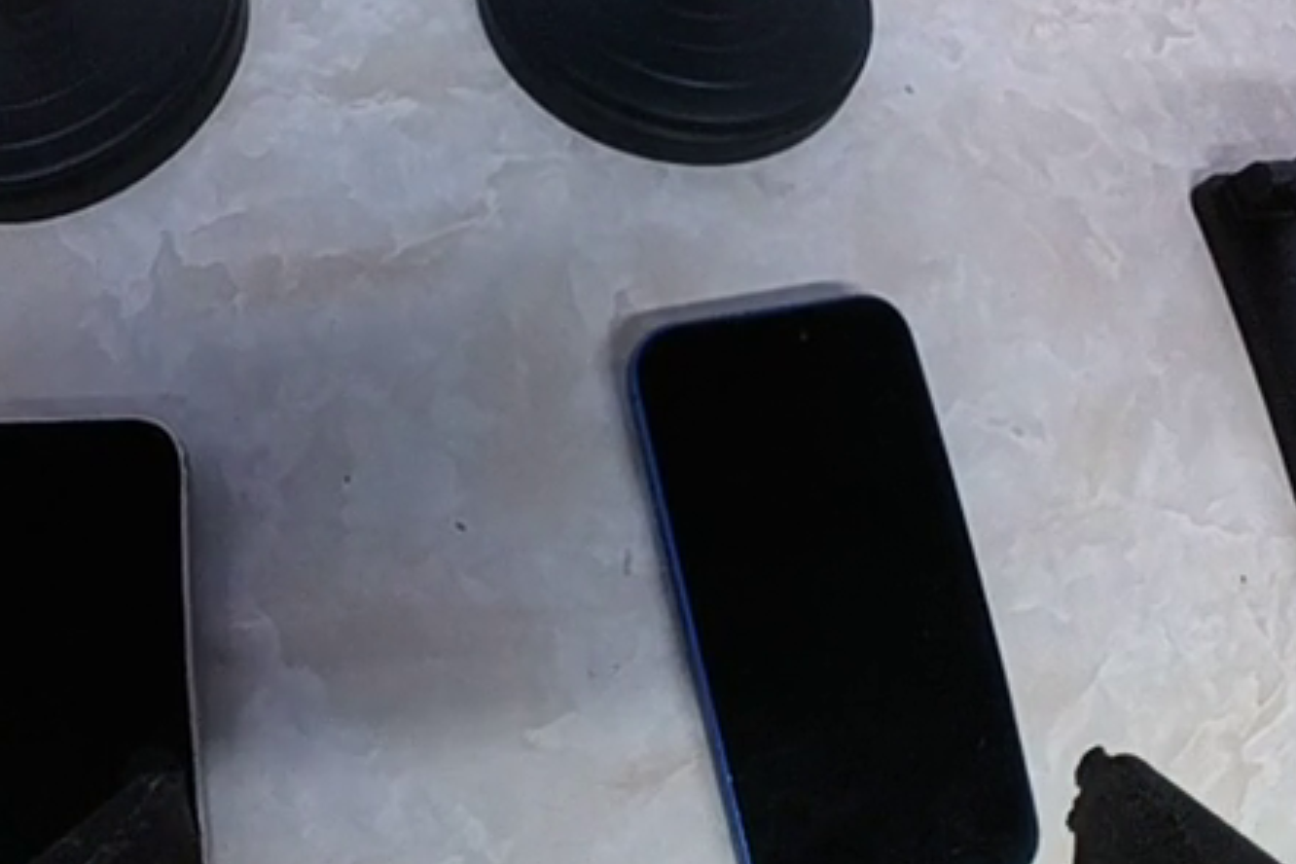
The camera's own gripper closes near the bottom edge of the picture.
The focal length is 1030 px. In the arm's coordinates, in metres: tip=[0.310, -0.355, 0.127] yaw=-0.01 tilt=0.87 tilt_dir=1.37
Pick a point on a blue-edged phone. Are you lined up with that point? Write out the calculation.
Blue-edged phone: pixel (830, 599)
Going straight down, the gripper lands at: (516, 784)
Offset right in the picture ≈ 0.069 m
Offset up in the picture ≈ 0.039 m
Picture right, in the arm's axes = (cos(yaw), sin(yaw)) = (cos(-0.01), sin(-0.01)) = (1.000, -0.010)
Picture up, in the arm's axes = (-sin(yaw), cos(yaw)) = (0.010, 1.000)
Move = offset right × picture right + offset up × picture up = 0.069 × (1.000, -0.010) + 0.039 × (0.010, 1.000) = (0.069, 0.038) m
New position = tip + move = (0.310, -0.355) + (0.069, 0.038) = (0.379, -0.317) m
Length of the move = √(0.069² + 0.038²) = 0.079 m
Lined up (within 0.02 m)? 0.079 ≥ 0.02, so no
